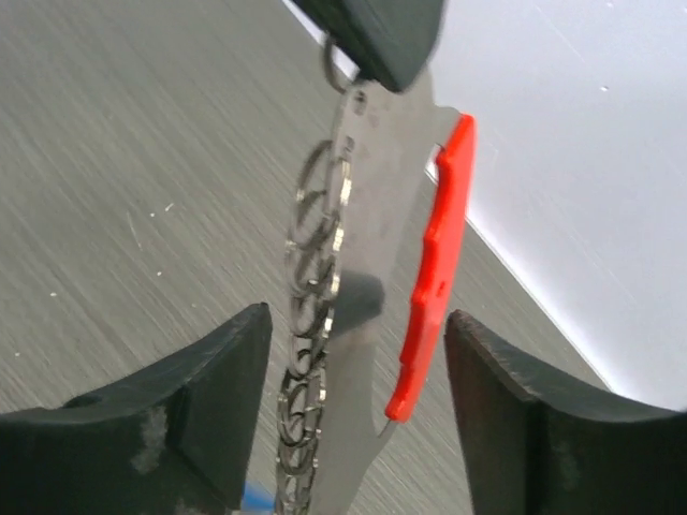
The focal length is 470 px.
closest between pixel (555, 322) and pixel (194, 172) = pixel (194, 172)
depth gap pixel (132, 35) vs pixel (2, 231) = 16 cm
pixel (304, 134)/pixel (278, 220) closer to camera = pixel (278, 220)
pixel (290, 23) depth = 68 cm
Euclidean distance pixel (132, 35) to pixel (555, 322) = 65 cm
direct distance pixel (194, 172)–pixel (2, 231) = 16 cm
